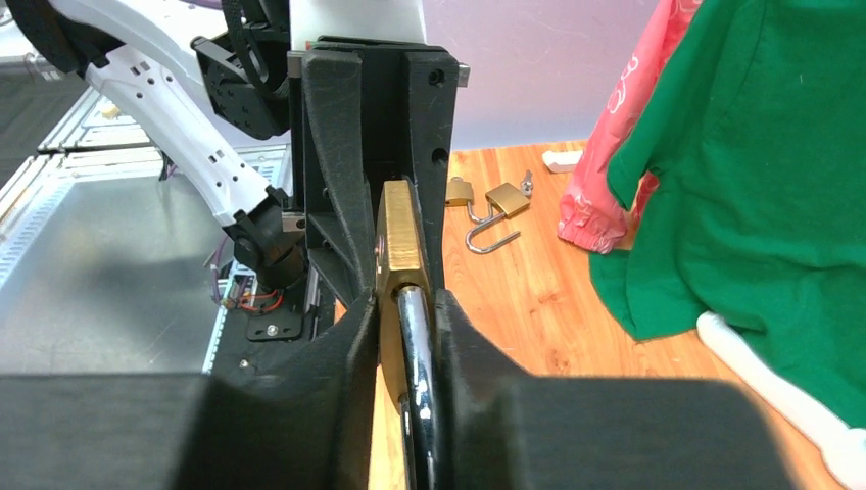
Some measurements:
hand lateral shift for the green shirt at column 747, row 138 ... Right: 29.3cm
